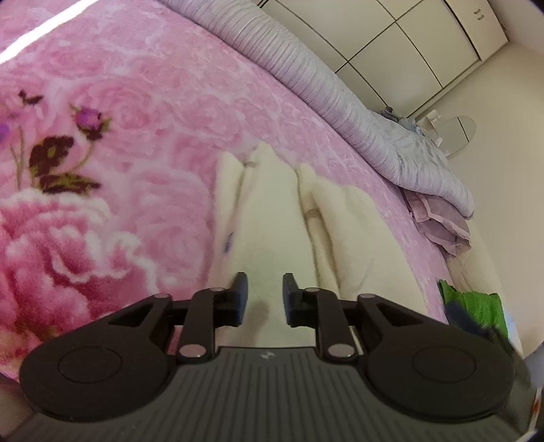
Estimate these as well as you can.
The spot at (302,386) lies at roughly 4.8 centimeters from the camera.
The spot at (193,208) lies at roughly 21.5 centimeters from the camera.
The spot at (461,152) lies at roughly 150.4 centimeters from the camera.
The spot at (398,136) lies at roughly 112.8 centimeters from the camera.
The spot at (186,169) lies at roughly 23.7 centimeters from the camera.
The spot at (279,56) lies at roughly 63.4 centimeters from the camera.
